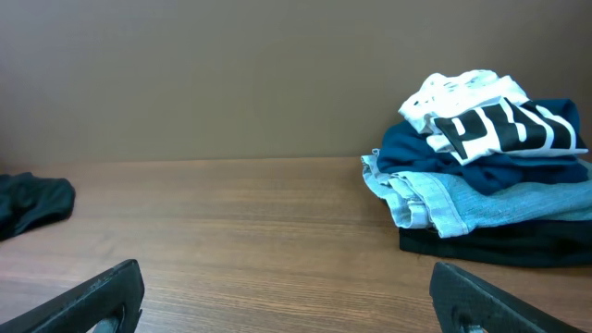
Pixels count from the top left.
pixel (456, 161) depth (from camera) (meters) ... 0.37
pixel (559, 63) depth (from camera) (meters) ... 0.48
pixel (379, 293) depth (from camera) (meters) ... 0.31
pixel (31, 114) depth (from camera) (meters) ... 0.74
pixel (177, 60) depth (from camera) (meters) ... 0.60
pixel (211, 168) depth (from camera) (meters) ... 0.65
